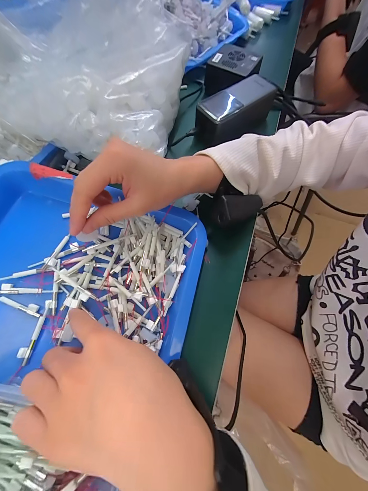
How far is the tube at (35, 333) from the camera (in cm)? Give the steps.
Opposite edges: (52, 302), (21, 364)
True span ≈ 7.0 cm
Span in the image = √((52 − 21)² + (364 − 302)²) = 69 px
Focal length ≈ 200 px
Distance from the camera = focal length × true span ÷ span in the image = 200 × 7.0 ÷ 69 = 20.3 cm
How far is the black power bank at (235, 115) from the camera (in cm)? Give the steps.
Opposite edges: (196, 130), (276, 90)
True span ≈ 14.5 cm
Span in the image = √((276 − 196)² + (130 − 90)²) = 89 px
Distance from the camera = focal length × true span ÷ span in the image = 200 × 14.5 ÷ 89 = 32.6 cm
